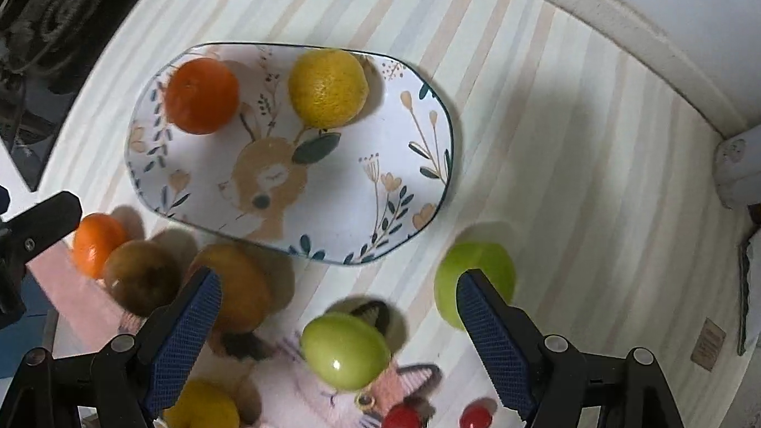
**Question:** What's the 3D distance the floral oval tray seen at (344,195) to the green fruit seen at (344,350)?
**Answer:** Looks like 11.3 centimeters.

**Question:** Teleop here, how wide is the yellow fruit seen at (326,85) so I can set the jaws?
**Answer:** 5.5 centimeters or so.

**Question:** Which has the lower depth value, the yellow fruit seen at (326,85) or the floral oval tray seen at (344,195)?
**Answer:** The yellow fruit is closer.

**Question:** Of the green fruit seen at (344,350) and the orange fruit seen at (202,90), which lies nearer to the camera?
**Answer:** It's the green fruit.

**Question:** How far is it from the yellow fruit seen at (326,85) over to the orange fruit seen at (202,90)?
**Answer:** The distance is about 9.7 centimeters.

